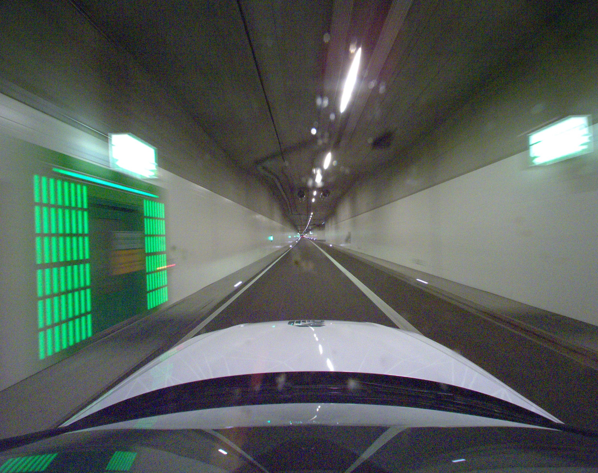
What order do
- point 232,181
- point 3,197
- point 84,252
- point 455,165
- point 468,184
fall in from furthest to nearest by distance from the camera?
point 232,181 > point 455,165 > point 468,184 > point 84,252 > point 3,197

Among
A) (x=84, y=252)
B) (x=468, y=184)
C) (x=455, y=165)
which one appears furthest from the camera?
(x=455, y=165)

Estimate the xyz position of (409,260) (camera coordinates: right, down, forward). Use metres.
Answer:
(4.58, 1.09, 9.65)

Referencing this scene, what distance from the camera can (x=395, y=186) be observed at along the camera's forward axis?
10701 millimetres

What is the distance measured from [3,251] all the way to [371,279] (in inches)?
298

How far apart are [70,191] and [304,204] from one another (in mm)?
28028

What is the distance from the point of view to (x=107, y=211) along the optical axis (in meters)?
3.62

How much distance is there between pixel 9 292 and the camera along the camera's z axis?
2.33m

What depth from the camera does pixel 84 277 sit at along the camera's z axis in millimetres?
3102

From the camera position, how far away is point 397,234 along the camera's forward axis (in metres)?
10.8

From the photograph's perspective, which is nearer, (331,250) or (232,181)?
(232,181)

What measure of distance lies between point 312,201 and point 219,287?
2370cm

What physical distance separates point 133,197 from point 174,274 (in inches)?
75.5

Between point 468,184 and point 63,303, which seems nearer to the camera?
point 63,303

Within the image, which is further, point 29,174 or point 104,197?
point 104,197

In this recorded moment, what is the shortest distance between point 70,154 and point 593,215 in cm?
761

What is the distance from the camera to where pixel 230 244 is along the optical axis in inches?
362

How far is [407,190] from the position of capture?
9.49m

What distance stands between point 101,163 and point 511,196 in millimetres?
7689

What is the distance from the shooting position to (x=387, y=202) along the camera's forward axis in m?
11.9

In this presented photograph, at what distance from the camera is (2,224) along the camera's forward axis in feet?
7.56

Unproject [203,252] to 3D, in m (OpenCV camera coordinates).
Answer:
(-3.01, 0.50, 6.76)

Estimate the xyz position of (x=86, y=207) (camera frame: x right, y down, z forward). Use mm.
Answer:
(-3110, -386, 3217)
